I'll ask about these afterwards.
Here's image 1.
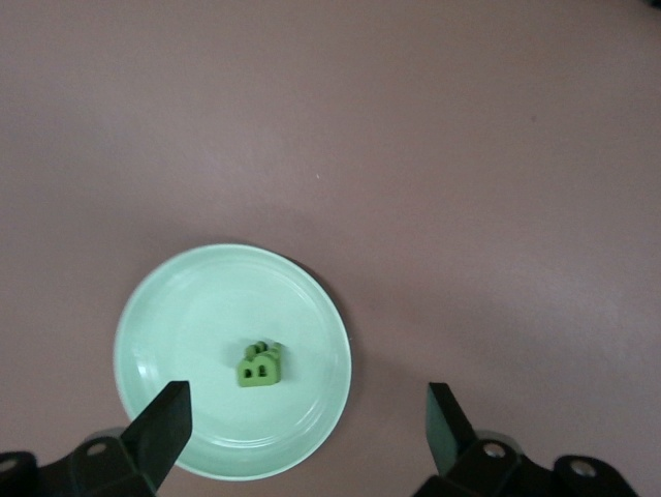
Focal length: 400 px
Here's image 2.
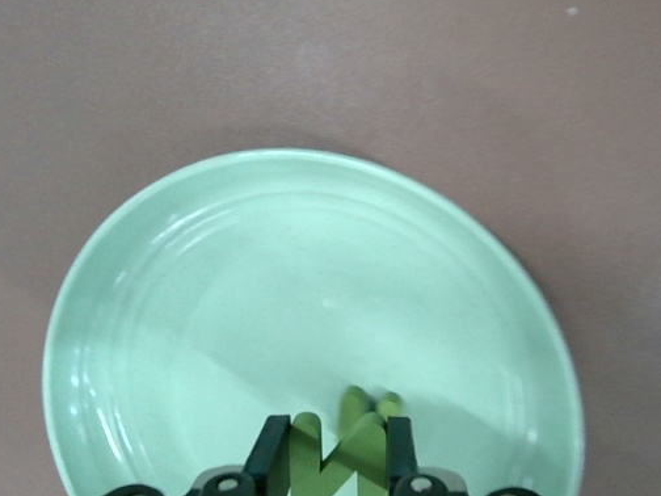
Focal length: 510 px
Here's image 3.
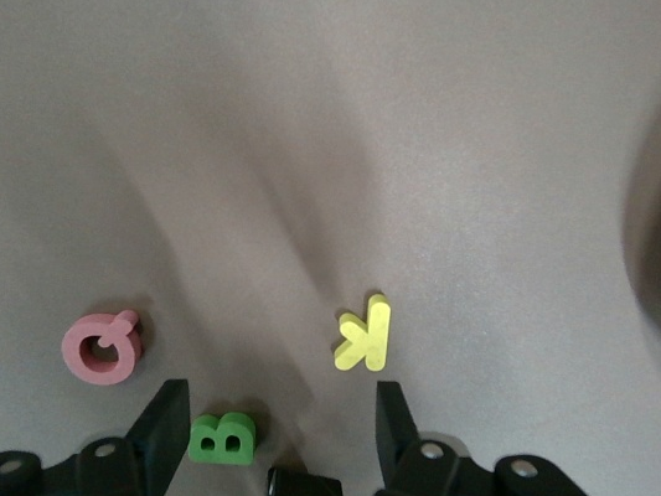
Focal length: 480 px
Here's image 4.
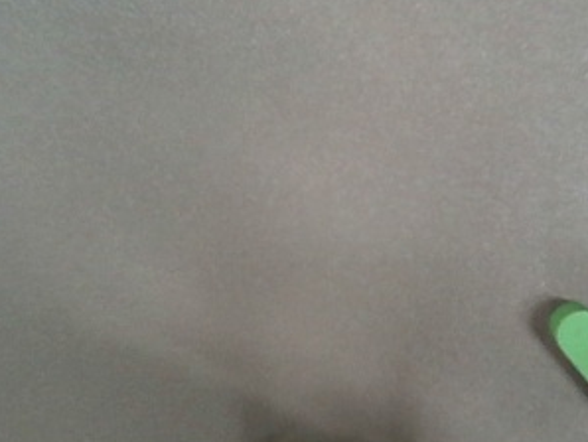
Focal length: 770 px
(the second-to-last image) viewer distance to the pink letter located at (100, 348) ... 8 inches
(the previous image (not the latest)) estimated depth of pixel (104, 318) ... 8 inches
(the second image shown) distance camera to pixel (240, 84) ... 8 inches
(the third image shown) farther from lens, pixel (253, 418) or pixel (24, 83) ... pixel (253, 418)
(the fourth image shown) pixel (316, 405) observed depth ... 6 inches
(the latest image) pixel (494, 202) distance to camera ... 6 inches
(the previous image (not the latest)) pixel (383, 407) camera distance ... 6 inches
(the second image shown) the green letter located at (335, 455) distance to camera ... 6 inches
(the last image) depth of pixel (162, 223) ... 6 inches
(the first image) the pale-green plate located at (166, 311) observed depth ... 14 inches
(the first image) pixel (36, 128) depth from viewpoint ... 14 inches
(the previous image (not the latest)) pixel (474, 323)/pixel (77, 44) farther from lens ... pixel (474, 323)
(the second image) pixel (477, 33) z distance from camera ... 7 inches
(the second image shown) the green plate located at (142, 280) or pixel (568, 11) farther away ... the green plate located at (142, 280)
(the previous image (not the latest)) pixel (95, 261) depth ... 8 inches
